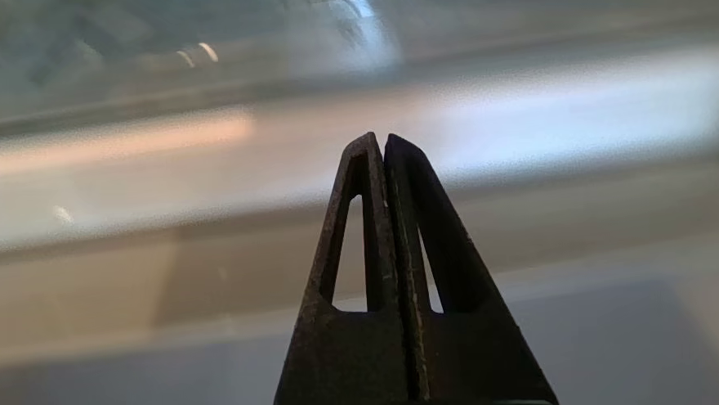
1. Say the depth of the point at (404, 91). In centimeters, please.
approximately 24.5 centimeters
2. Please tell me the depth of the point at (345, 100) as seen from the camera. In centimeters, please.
approximately 24.4 centimeters
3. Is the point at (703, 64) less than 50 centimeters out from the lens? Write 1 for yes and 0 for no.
1
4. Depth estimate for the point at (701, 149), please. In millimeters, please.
approximately 274 millimeters
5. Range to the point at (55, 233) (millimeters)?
approximately 261 millimeters
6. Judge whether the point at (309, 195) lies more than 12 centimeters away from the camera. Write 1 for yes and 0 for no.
1
